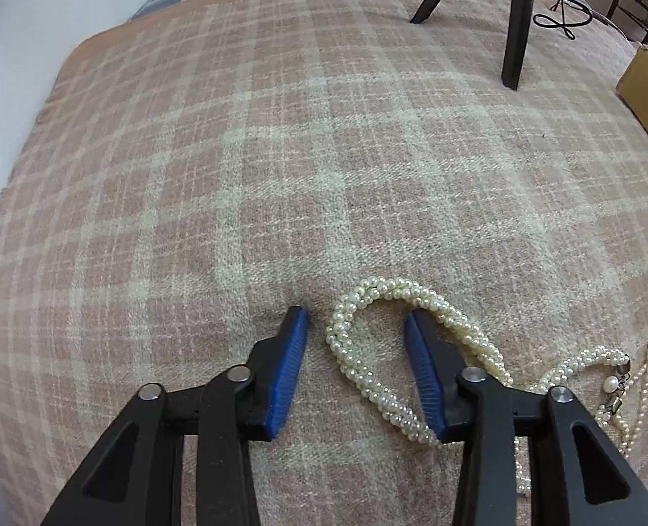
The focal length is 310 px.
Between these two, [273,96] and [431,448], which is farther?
[273,96]

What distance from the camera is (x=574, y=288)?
109 mm

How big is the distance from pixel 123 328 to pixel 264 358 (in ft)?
0.278

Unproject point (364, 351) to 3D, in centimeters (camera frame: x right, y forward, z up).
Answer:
(1.5, 11.2, -3.4)

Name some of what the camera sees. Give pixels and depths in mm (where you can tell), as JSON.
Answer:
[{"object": "plaid blanket", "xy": [254, 150], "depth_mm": 150}, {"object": "twisted pearl necklace", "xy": [339, 327]}]

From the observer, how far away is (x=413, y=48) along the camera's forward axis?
0.180 m

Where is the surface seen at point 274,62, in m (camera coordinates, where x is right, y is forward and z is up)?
(-0.039, 0.180, 0.140)

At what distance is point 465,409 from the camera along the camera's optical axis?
0.067m

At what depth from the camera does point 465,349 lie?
0.108 meters

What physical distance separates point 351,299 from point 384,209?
0.143 feet

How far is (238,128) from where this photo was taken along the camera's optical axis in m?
0.157

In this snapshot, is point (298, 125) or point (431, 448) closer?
point (431, 448)

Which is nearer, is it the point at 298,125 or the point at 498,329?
the point at 498,329

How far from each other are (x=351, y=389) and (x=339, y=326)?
0.025 m

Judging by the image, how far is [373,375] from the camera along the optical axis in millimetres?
109

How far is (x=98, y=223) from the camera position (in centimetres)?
14.3

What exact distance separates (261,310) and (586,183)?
192 millimetres

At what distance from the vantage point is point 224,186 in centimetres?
14.3
